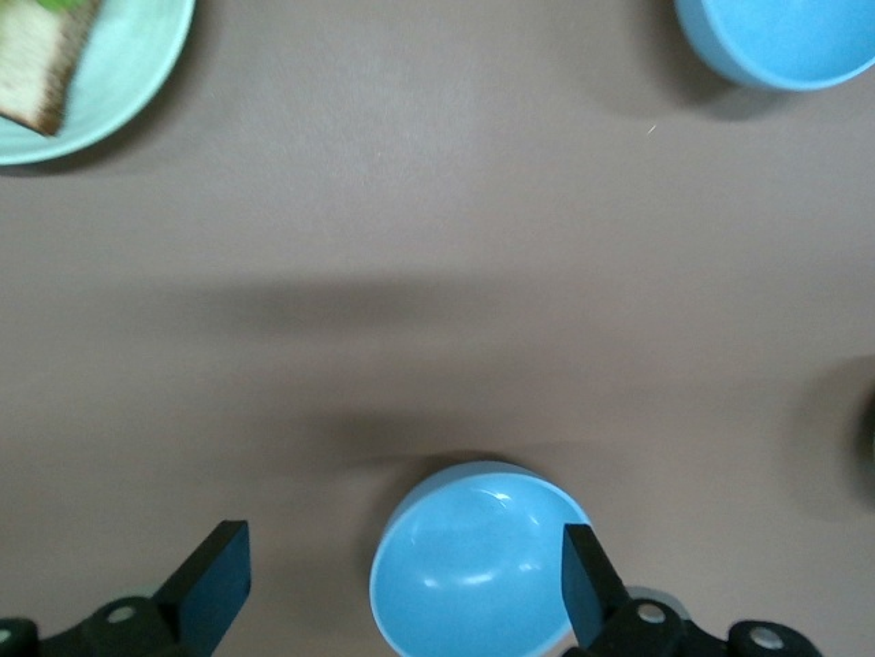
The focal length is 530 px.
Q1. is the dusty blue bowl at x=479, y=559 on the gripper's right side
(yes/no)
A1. yes

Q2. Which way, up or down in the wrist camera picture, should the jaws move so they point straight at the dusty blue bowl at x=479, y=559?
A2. down

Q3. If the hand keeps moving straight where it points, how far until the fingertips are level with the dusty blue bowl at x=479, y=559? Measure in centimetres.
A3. 17.8 cm

